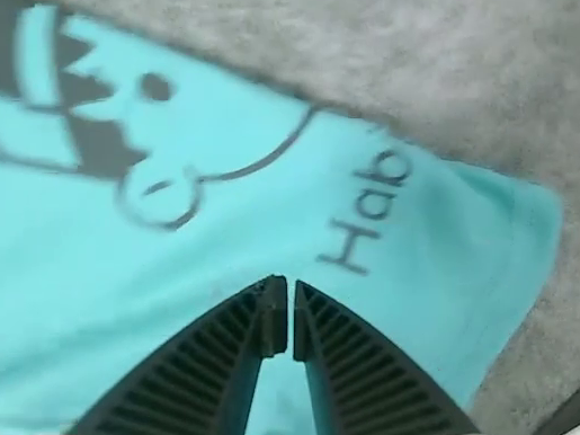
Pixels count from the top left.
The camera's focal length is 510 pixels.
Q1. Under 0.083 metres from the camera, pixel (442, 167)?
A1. nope

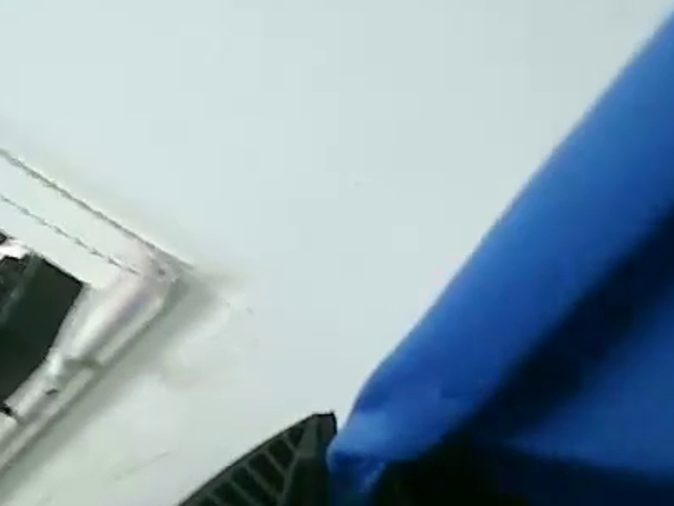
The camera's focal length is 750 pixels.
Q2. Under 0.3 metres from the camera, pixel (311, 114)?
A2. nope

